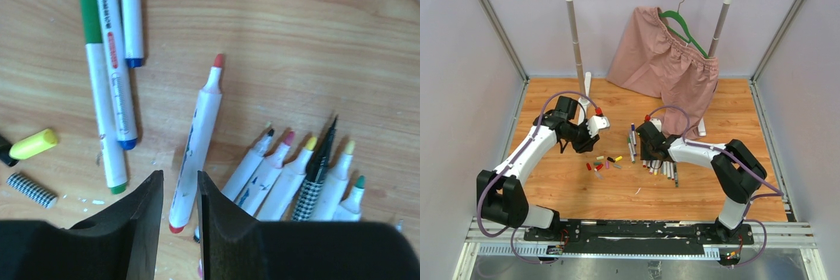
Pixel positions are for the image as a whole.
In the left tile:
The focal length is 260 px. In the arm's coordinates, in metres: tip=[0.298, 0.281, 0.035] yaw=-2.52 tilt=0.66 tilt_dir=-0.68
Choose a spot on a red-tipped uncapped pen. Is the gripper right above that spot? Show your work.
Red-tipped uncapped pen: at (196, 146)
Where the gripper would land: (183, 173)
Error right in the image ≈ 0.007 m
Error up in the image ≈ 0.017 m
Image right, in the arm's axes = (cos(yaw), sin(yaw)) = (cos(-2.52), sin(-2.52)) = (-0.813, -0.582)
Image up, in the arm's axes = (-sin(yaw), cos(yaw)) = (0.582, -0.813)
Move = error right * image right + error up * image up = 0.007 * (-0.813, -0.582) + 0.017 * (0.582, -0.813) = (0.004, -0.018) m
Target = tip + move = (0.298, 0.281) + (0.004, -0.018) = (0.302, 0.263) m
Length of the move = sqrt(0.004^2 + (-0.018)^2) = 0.018 m
Lined up (within 0.02 m)? 0.018 < 0.02, so yes
